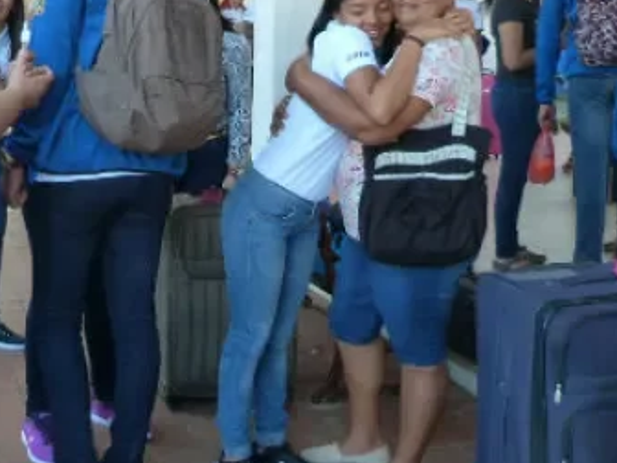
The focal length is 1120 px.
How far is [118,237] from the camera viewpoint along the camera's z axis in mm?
2654

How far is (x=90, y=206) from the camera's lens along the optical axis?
256 centimetres

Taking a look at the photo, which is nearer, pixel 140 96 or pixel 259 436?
pixel 140 96

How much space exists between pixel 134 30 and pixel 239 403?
1096 mm

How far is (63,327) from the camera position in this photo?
2.67 metres

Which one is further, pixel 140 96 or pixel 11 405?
pixel 11 405

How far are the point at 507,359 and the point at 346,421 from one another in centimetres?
121

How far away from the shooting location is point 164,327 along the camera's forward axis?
364 centimetres

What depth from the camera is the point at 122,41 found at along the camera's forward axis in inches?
97.2

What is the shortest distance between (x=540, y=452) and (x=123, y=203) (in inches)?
42.2

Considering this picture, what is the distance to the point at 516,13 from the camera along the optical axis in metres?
5.34

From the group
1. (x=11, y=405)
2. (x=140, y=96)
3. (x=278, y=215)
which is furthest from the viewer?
(x=11, y=405)

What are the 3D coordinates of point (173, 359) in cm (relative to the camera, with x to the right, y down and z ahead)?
(-44, 42, 365)

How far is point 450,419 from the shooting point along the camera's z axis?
382 cm

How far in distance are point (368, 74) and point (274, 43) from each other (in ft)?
9.23

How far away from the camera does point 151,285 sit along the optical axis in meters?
2.73

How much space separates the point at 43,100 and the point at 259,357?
97cm

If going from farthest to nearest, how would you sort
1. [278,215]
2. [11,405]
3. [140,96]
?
[11,405], [278,215], [140,96]

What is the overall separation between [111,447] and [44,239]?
2.08 ft

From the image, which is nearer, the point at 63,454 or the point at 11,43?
the point at 63,454

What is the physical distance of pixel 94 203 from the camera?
2563 millimetres

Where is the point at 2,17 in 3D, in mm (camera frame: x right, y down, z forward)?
(-1202, -846, 4278)

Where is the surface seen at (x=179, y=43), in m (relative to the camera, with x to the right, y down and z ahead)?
(-0.29, -0.43, 2.52)
